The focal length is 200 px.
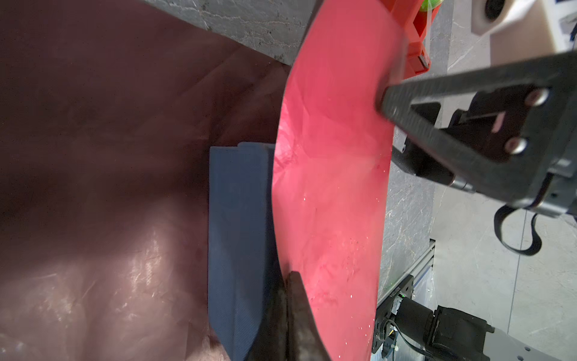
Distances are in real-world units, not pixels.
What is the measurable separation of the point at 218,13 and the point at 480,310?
0.891 meters

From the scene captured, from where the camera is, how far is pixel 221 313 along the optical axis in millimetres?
133

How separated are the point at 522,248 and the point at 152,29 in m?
0.825

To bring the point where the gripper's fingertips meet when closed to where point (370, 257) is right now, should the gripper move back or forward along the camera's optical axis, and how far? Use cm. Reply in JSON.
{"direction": "forward", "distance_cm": 5.5}

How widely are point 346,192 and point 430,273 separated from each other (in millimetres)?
734

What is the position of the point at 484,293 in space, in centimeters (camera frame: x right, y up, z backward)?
(56.1, -32.6, -57.3)

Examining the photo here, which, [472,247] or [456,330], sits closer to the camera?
[456,330]

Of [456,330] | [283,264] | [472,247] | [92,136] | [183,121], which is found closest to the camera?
[283,264]

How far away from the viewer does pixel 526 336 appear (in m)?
0.522

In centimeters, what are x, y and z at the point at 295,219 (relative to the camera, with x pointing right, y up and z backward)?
(0.3, -2.0, -9.0)

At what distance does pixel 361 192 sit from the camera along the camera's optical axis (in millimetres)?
127

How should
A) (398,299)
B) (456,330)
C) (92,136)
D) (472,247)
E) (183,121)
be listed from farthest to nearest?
1. (472,247)
2. (398,299)
3. (456,330)
4. (183,121)
5. (92,136)

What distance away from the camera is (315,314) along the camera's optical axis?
4.35 inches

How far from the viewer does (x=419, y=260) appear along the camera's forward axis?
555 mm

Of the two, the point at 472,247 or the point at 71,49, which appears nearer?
the point at 71,49

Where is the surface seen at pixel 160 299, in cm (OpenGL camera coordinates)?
(-8.6, -8.1, -13.6)

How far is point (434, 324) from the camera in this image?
364 mm

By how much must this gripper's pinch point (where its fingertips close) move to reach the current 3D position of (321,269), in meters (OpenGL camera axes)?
(0.019, 0.001, -0.016)

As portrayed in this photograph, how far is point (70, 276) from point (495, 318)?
0.895 metres

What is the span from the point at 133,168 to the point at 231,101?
7.7 cm

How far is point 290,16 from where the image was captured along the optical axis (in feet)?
0.606

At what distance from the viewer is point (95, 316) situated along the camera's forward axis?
0.377 feet

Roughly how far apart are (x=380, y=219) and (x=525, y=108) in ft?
0.306

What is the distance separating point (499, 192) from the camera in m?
0.097

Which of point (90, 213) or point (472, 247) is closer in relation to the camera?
point (90, 213)

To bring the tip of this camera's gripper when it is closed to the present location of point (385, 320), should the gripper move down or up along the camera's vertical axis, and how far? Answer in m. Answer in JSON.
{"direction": "down", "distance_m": 0.219}

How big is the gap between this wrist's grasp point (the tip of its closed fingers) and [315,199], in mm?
41
